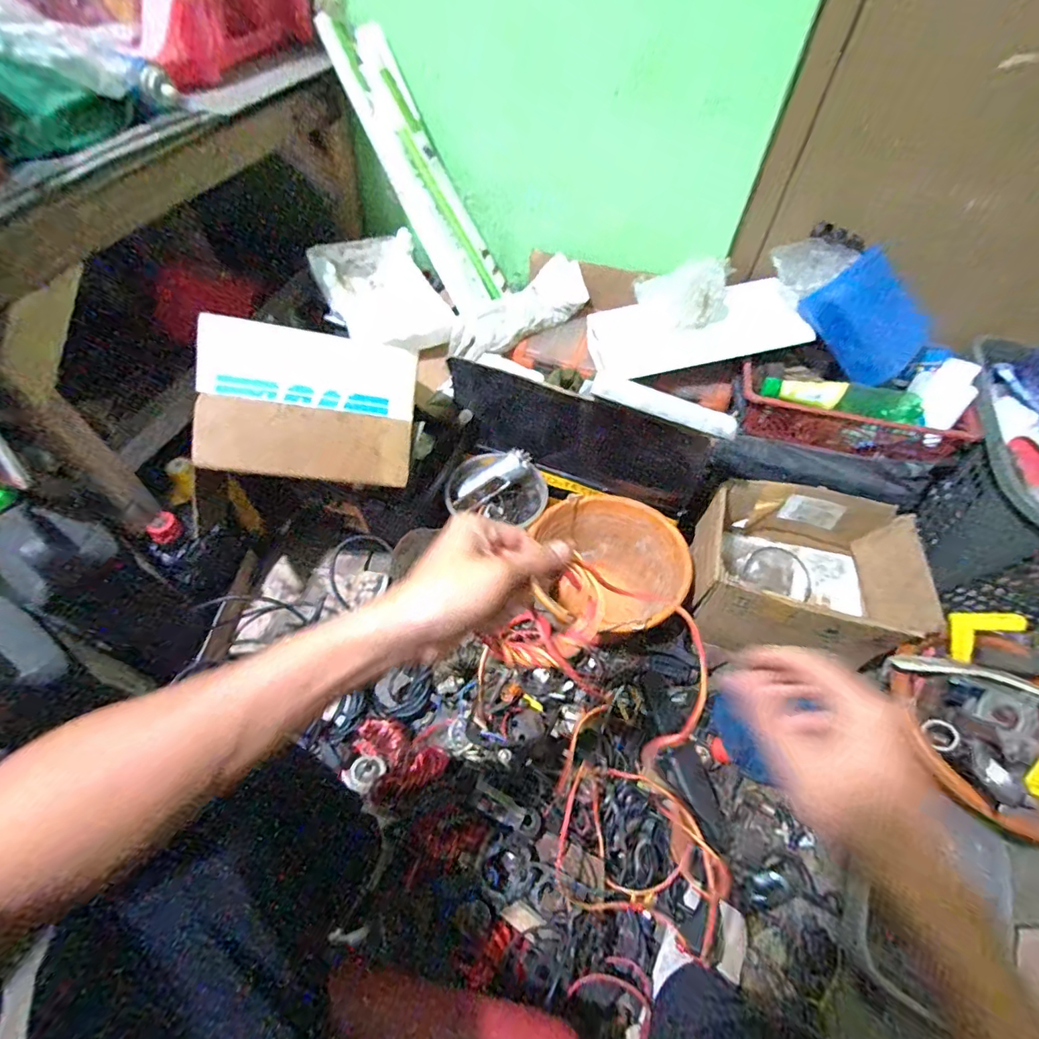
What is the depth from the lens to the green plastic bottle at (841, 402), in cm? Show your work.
Opposite edges: (760, 385), (922, 410)
Actual span across the view: about 25.6 cm
Span in pixels = sqrt((922 - 760)^2 + (410 - 385)^2) = 164 px
Focal length: about 490 px
Distance from the camera = focal length * actual span / span in pixels = 490 * 25.6 / 164 = 76.5 cm
